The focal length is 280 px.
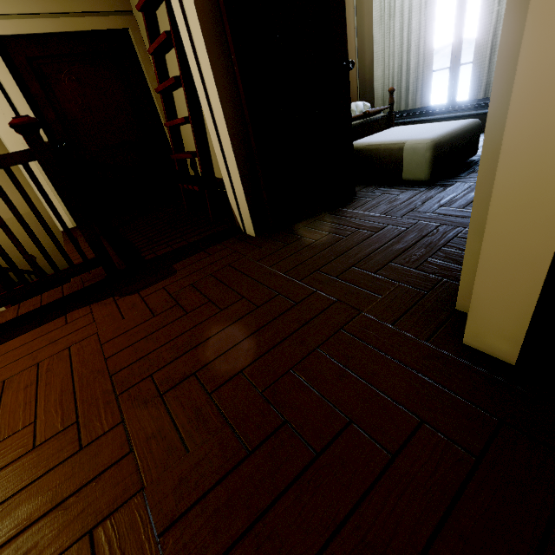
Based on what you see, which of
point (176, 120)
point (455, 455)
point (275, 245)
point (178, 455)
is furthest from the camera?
point (176, 120)

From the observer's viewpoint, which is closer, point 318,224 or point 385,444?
point 385,444

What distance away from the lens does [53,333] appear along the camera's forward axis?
1.62m

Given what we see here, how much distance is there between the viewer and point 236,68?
1718mm

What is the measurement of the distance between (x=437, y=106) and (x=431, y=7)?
3.67 ft

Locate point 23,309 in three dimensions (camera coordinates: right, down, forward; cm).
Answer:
(-181, 23, 198)

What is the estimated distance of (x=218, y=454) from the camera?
839 millimetres

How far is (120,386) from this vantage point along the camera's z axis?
1.16 metres

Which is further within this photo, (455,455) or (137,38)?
(137,38)

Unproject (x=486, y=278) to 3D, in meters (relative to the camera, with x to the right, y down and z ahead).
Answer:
(0.62, 0.00, 0.82)

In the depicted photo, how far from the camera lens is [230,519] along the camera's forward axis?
0.70 m

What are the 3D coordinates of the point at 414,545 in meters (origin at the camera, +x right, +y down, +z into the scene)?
(0.29, 0.57, 0.59)

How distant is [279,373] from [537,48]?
3.55 feet

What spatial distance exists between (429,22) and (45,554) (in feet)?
17.9

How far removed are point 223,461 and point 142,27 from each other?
5.02 metres

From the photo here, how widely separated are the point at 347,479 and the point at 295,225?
1.83 metres

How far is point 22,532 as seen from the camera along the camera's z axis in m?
0.77

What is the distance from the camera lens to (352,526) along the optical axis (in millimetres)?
640

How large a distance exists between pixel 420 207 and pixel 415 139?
2.42 feet

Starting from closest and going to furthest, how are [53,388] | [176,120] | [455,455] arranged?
[455,455]
[53,388]
[176,120]

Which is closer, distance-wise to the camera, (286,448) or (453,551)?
(453,551)

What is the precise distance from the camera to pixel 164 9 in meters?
3.08

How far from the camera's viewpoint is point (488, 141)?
2.67 feet
